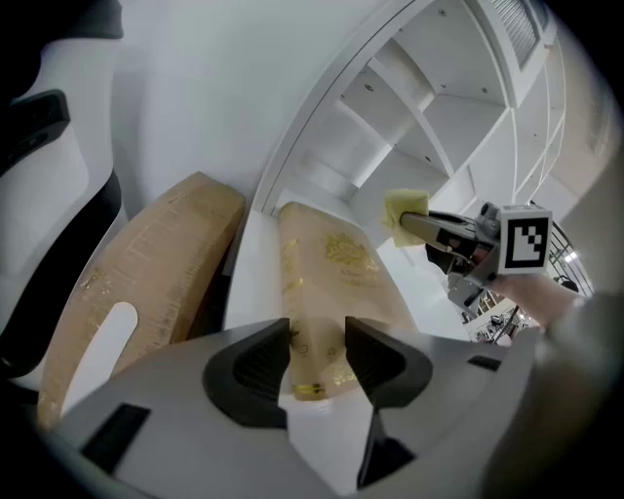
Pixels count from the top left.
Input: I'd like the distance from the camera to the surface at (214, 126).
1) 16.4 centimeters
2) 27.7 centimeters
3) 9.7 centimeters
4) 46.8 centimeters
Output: 2) 27.7 centimeters
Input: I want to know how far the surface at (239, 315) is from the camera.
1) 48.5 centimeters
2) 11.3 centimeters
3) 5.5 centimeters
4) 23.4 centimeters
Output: 2) 11.3 centimeters
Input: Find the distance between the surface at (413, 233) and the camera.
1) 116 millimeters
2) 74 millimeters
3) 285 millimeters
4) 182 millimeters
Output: 4) 182 millimeters
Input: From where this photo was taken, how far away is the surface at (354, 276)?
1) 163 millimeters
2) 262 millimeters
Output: 1) 163 millimeters
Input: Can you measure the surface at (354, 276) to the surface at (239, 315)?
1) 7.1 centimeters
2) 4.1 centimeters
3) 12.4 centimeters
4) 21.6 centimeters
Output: 3) 12.4 centimeters
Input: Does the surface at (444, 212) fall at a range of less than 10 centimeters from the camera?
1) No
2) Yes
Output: 1) No
